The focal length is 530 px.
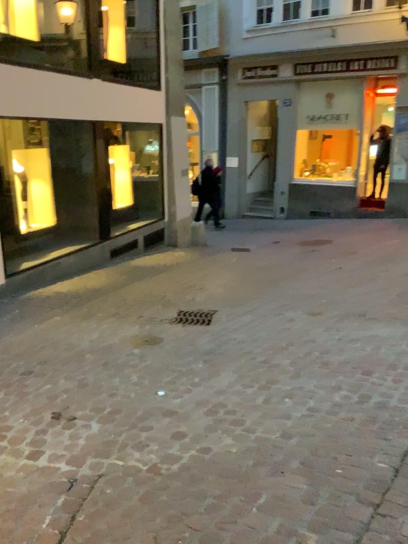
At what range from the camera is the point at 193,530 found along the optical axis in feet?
6.66

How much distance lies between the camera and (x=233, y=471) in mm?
2430

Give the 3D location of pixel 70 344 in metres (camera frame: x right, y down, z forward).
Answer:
(-1.08, 0.59, 4.22)

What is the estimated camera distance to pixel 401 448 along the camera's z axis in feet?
8.28

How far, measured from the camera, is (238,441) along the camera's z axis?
8.86 feet

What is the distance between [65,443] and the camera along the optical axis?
8.94 ft

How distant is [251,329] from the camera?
181 inches

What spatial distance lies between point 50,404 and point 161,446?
0.88 m

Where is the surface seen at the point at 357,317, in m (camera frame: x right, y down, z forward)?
(1.39, 0.41, 4.78)

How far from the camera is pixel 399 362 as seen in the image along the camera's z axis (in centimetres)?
367

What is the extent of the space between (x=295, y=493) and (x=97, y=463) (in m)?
0.96

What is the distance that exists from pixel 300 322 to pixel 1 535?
3.22 meters

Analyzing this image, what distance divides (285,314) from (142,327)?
1357mm

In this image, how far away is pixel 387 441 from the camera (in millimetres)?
2601

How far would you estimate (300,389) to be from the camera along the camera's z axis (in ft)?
10.9

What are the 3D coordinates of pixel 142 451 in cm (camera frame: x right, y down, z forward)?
(-31, 91, 265)
